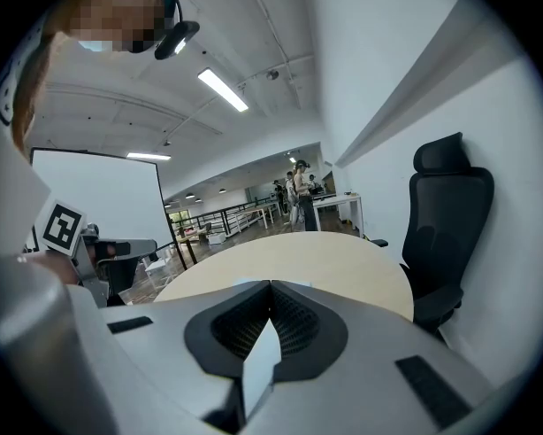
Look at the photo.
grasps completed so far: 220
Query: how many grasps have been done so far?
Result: 220 grasps
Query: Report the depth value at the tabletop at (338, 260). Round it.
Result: 0.5 meters
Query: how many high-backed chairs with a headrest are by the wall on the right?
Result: there's just one.
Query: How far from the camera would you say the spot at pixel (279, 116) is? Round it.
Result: 2.9 meters
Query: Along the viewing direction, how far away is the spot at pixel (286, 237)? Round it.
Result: 0.8 meters
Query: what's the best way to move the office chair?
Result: hold it by the backrest and roll or slide it slowly, keeping clear of the table.
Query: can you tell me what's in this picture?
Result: it's a fisheye view from a gripper in a bright, white-walled office, with a round light wood table, a black office chair, a whiteboard and some people in the background.
